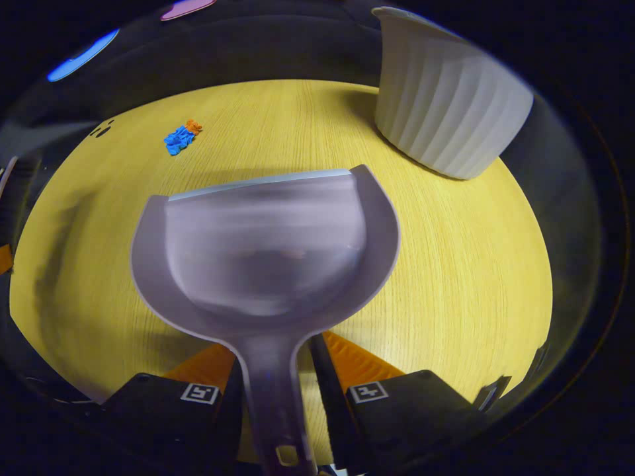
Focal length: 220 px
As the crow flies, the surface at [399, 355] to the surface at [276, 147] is 251 mm.
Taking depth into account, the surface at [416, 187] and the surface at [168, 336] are 277 mm apart.
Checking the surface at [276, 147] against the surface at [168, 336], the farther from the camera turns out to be the surface at [276, 147].
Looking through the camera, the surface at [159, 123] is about 231 mm away.
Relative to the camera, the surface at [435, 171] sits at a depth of 223 mm.
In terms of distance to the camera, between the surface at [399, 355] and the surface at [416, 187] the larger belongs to the surface at [416, 187].
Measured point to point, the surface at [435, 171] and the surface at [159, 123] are 426 mm apart.
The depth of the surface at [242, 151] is 204 mm.
